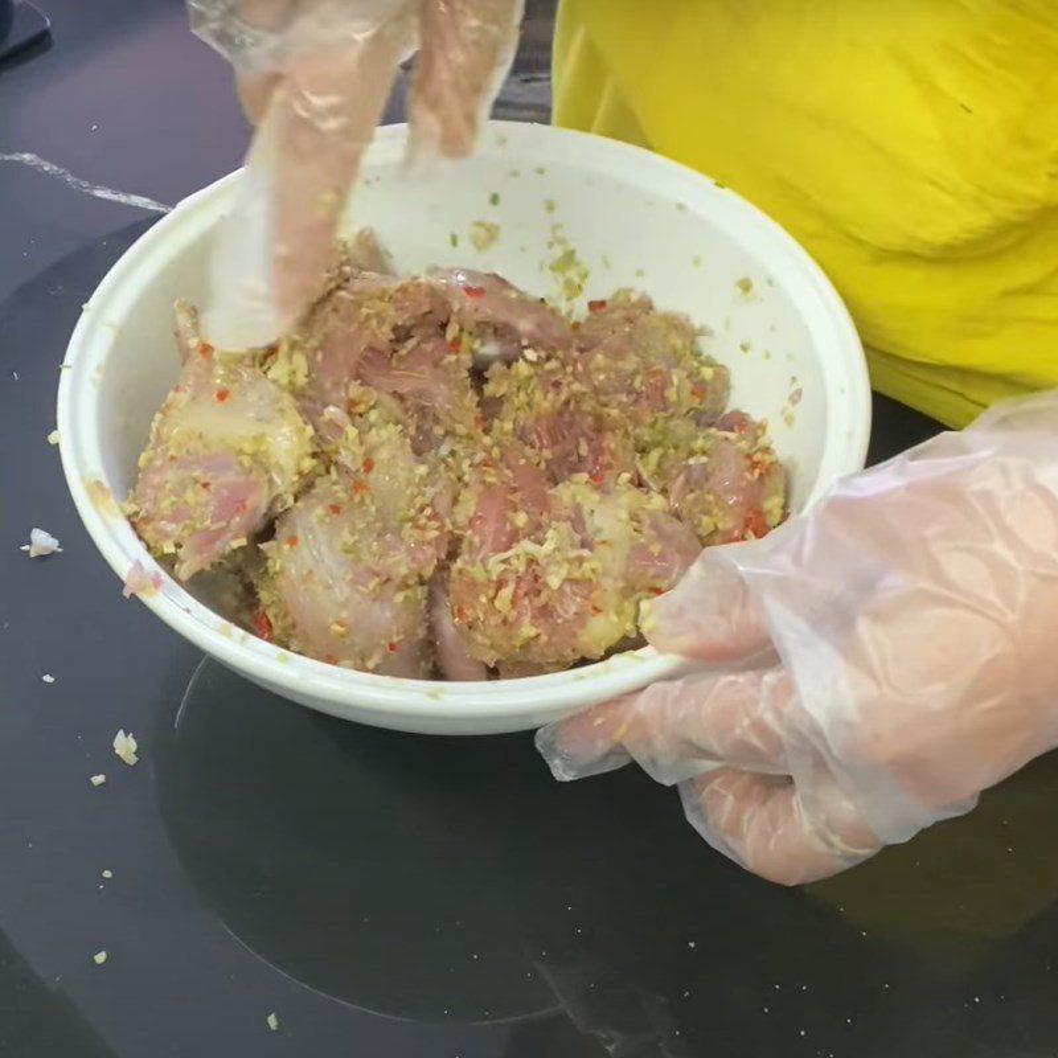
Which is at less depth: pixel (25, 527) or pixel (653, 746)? Pixel (653, 746) is the nearer one.
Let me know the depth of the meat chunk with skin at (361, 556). The meat chunk with skin at (361, 556) sits about 58.6 centimeters away.
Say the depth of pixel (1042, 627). The camera is 50.8 centimeters from pixel (1042, 627).
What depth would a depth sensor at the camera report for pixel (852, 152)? 58.2 centimeters from the camera.
